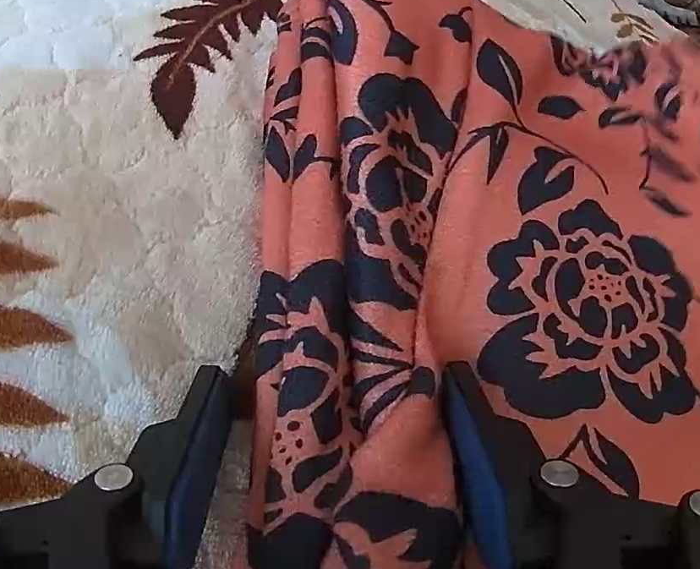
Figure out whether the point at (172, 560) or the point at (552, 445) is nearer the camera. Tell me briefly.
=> The point at (172, 560) is closer to the camera.
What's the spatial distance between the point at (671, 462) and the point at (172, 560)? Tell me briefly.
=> They're about 0.119 meters apart.
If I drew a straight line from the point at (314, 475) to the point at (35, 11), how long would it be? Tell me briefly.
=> 0.178 meters
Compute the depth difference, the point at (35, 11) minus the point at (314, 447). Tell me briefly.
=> by 0.047 meters
